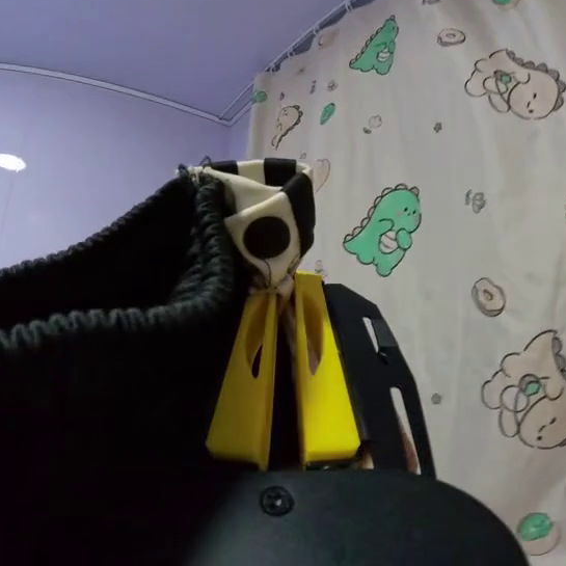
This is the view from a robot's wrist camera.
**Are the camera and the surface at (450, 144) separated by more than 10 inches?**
Yes

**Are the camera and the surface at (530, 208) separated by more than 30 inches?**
No

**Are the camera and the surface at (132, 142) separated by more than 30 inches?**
Yes

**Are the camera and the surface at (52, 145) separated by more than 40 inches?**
Yes

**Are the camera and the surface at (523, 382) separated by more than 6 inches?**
Yes

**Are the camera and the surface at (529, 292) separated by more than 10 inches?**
Yes

